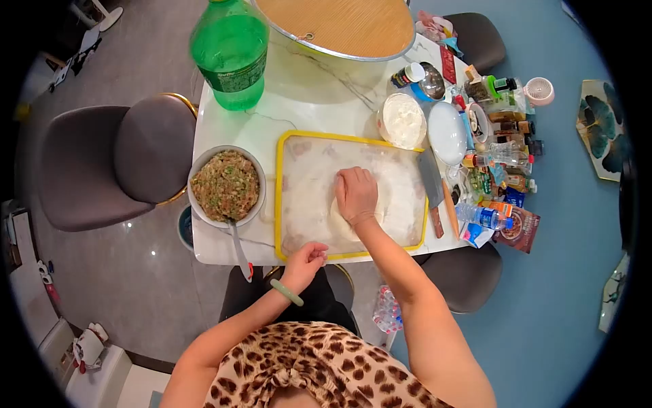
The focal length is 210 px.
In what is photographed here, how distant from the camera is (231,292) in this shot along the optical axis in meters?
0.69

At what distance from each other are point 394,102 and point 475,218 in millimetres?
459

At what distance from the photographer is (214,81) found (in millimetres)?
228

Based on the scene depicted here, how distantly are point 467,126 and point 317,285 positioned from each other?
727 mm

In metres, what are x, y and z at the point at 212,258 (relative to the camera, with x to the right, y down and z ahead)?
(-0.245, 0.129, 0.430)

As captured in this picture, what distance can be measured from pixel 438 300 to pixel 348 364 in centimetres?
16.9

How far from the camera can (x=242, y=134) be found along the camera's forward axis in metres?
0.42

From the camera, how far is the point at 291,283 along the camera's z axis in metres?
0.36

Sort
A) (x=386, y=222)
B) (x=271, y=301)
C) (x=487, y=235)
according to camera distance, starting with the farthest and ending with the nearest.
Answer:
(x=487, y=235) → (x=386, y=222) → (x=271, y=301)

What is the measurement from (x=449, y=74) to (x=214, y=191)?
82.2cm

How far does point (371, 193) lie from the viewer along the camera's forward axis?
44.2 centimetres

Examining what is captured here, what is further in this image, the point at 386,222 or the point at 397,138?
the point at 386,222

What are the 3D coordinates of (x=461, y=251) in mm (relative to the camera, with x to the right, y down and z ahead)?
(744, 251, 872)

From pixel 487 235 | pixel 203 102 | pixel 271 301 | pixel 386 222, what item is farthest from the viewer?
pixel 487 235

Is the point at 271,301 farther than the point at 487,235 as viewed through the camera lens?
No

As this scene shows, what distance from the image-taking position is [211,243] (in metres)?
0.43

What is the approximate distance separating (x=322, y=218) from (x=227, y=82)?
0.34 meters

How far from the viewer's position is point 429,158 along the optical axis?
53.6 centimetres

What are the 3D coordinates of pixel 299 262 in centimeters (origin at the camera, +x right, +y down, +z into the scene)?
(-3.3, 11.2, 37.9)

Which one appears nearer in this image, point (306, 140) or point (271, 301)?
point (271, 301)

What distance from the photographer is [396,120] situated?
43.2 centimetres

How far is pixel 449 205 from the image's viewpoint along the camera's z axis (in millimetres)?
598

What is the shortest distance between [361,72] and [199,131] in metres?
0.43
